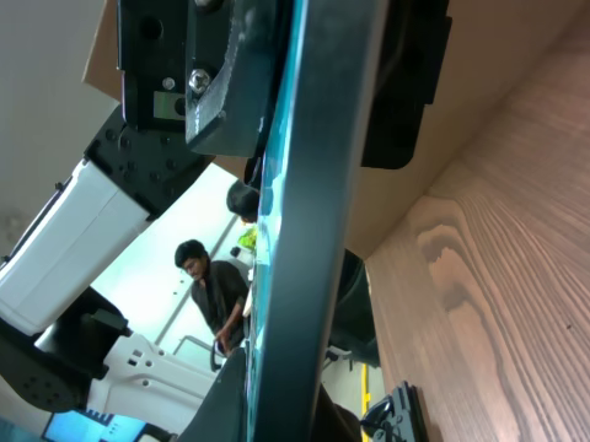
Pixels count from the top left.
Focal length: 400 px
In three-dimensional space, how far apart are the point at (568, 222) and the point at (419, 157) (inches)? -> 14.7 in.
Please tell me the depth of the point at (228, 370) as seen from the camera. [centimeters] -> 7.8 cm.
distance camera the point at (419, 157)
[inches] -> 31.6 in.
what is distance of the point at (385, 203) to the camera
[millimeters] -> 852 mm.
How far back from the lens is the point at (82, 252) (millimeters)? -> 276 mm.
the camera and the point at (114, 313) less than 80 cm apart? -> Yes.
